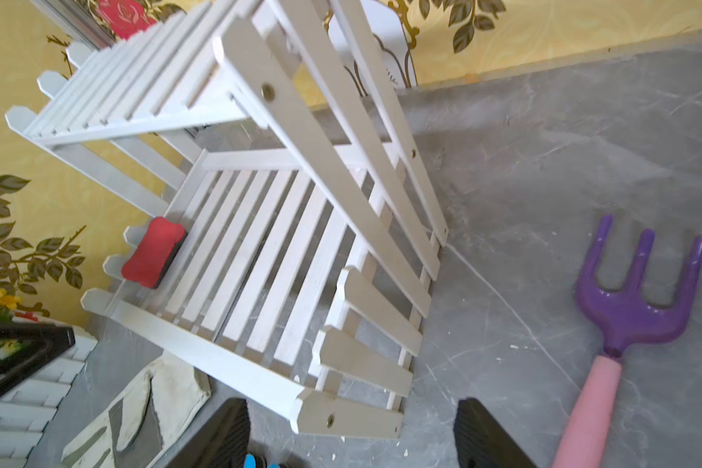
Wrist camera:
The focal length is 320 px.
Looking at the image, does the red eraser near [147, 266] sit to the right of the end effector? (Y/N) N
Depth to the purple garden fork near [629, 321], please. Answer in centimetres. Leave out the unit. 25.9
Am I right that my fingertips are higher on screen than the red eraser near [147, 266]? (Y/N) N
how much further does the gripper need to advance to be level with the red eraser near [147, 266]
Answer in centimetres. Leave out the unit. 22.6
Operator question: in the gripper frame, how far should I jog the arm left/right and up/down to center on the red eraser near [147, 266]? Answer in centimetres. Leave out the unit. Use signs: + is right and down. -21.4, 9.6
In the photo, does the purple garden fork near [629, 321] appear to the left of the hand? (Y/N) N
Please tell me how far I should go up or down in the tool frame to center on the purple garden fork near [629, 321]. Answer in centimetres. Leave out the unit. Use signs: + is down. 8.8
